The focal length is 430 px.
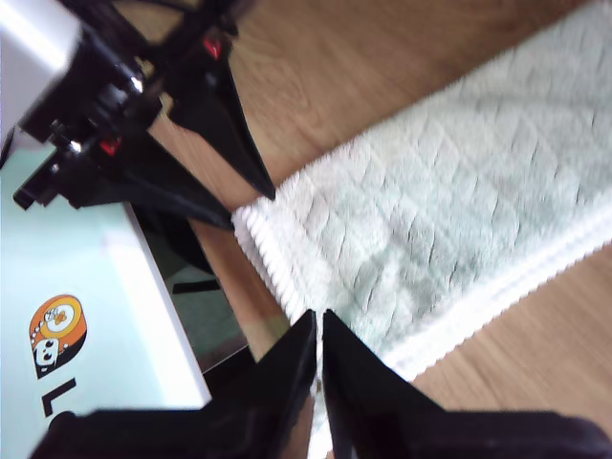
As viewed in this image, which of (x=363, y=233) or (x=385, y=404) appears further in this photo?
(x=363, y=233)

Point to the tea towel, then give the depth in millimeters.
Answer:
[458, 192], 249 millimeters

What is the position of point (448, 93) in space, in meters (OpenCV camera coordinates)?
(0.091, -0.093, 0.290)

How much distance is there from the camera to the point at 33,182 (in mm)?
226

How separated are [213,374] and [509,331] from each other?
0.500 feet

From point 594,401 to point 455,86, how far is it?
203 mm

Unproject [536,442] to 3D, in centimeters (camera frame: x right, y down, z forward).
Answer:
(2.7, 2.5, 5.2)

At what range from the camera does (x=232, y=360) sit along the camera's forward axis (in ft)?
0.776

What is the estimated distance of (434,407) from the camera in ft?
0.256

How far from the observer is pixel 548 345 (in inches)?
7.93

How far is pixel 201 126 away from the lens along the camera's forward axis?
20.5 cm

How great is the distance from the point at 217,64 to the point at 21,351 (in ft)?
0.670

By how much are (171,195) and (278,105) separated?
0.132 metres

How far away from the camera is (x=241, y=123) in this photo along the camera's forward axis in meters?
0.238

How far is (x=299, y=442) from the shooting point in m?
0.095

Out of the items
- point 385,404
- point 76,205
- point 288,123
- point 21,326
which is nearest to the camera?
point 385,404

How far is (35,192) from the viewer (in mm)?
228

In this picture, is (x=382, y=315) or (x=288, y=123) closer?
(x=382, y=315)
